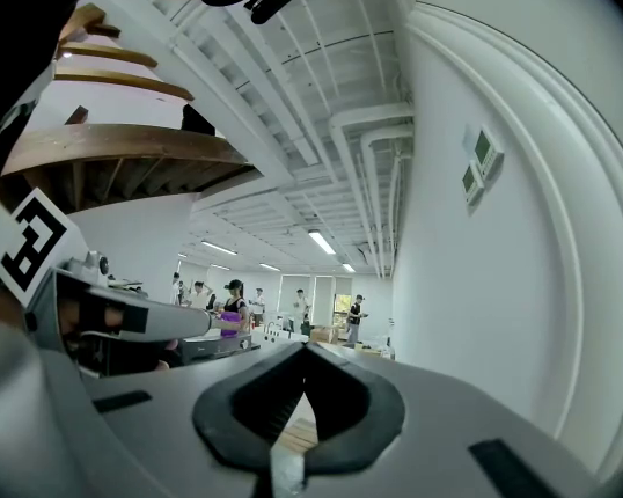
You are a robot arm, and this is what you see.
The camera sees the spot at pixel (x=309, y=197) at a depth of 2.34 m.
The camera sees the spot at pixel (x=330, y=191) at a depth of 2.20 m.
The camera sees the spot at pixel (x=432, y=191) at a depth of 0.74 m.
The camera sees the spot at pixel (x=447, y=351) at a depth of 0.48 m.
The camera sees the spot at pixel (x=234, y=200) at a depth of 2.16 m.
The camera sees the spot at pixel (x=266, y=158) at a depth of 1.44 m.
